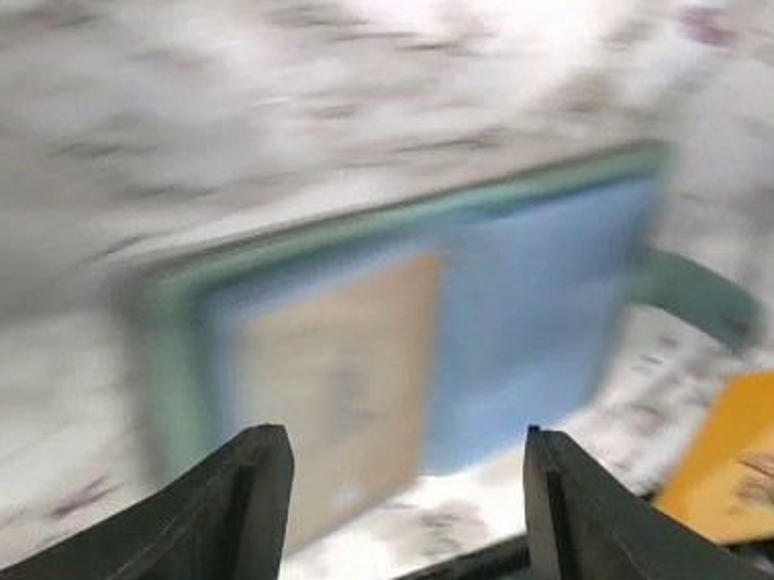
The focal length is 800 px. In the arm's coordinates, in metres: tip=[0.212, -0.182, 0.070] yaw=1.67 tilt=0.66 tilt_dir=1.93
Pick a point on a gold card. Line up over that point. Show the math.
Gold card: at (337, 364)
Spot straight below the gripper: (289, 323)
Offset right in the picture ≈ 0.010 m
Offset up in the picture ≈ -0.018 m
Picture right, in the arm's axes = (cos(yaw), sin(yaw)) = (cos(1.67), sin(1.67)) = (-0.099, 0.995)
Picture up, in the arm's axes = (-sin(yaw), cos(yaw)) = (-0.995, -0.099)
Move = offset right * picture right + offset up * picture up = 0.010 * (-0.099, 0.995) + (-0.018) * (-0.995, -0.099) = (0.017, 0.012) m
Target = tip + move = (0.212, -0.182) + (0.017, 0.012) = (0.229, -0.170) m
Distance to move = sqrt(0.017^2 + 0.012^2) = 0.021 m
Lined up already (within 0.02 m)? 0.021 >= 0.02, so no
